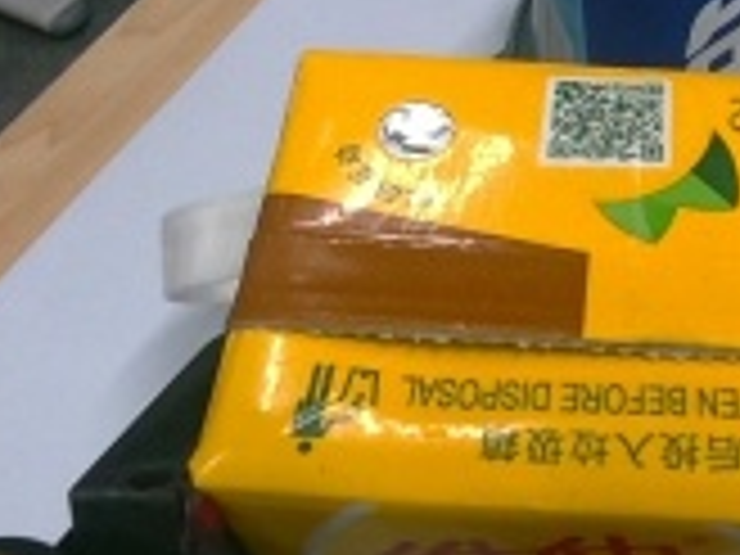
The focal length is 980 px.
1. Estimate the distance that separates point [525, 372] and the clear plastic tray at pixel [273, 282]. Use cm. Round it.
Not found
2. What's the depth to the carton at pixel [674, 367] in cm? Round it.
6 cm
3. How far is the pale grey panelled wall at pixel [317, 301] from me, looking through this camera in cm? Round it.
No pale grey panelled wall visible
